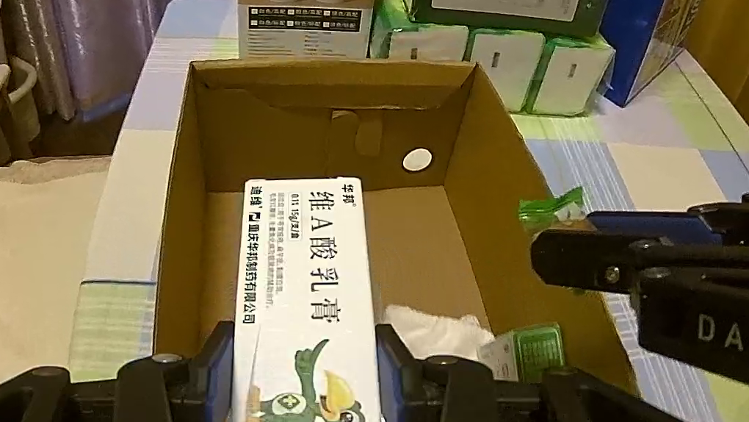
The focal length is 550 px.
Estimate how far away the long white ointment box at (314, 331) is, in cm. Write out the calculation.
Physical size ~ 3.7 cm
Edges: (234, 331), (374, 331)
Size in the image = 374 - 234 = 140 px
Distance from the camera = focal length * physical size / size in the image = 550 * 3.7 / 140 = 14.5 cm
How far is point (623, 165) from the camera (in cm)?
51.5
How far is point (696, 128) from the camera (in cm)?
57.2
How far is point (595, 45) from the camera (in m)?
0.502
